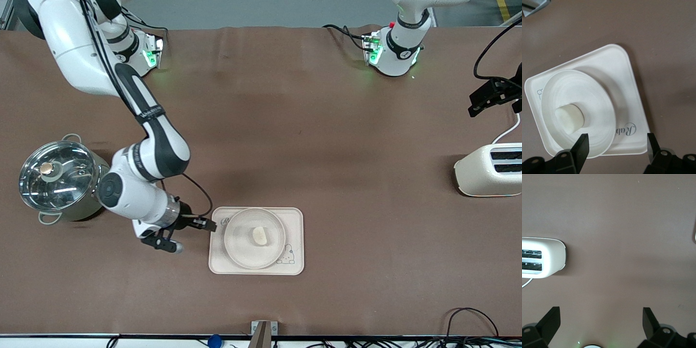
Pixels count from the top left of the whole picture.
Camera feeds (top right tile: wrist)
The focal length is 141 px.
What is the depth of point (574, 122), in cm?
29.8
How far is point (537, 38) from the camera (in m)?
0.340
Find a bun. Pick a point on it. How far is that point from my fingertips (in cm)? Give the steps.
Where the fingertips would meet: at (617, 138), depth ≈ 16.4 cm
Bun: at (570, 117), depth ≈ 29.5 cm
Forward = object depth − fingertip depth = 29.5 − 16.4 = 13.1 cm
Right of the fingertips ≈ -10.9 cm
Down from the fingertips ≈ 0.4 cm
Straight-line distance = √(forward² + right² + down²) = √(13.1² + (-10.9)² + 0.4²) = 17.0 cm
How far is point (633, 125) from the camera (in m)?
0.279
